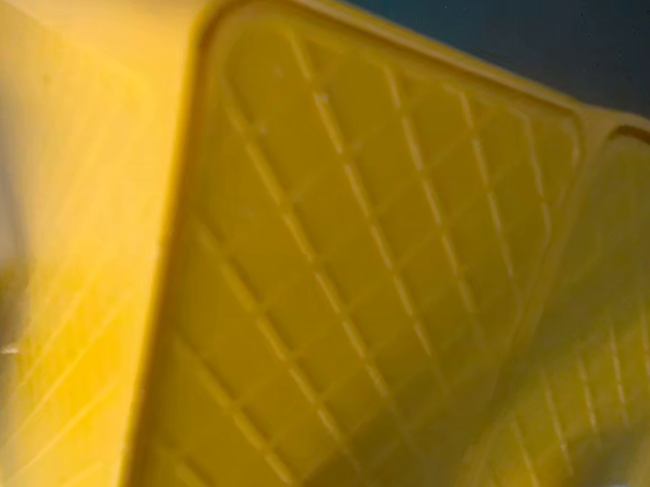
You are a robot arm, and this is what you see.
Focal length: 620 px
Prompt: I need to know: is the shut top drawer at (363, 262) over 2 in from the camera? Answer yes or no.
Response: yes

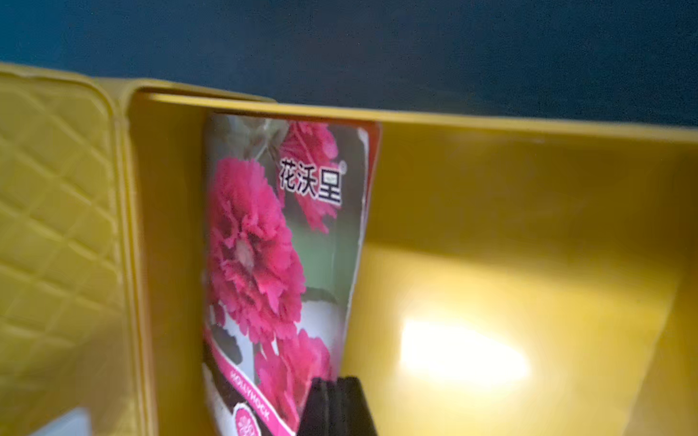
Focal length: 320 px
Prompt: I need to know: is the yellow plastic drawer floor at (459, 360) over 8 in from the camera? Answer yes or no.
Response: no

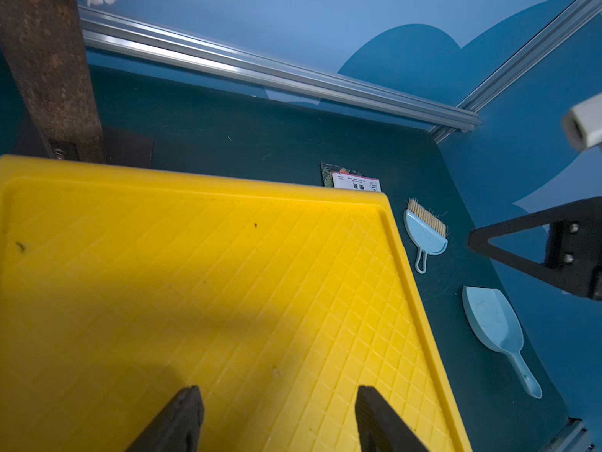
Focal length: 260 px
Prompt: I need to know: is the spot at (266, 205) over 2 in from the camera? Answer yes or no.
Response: yes

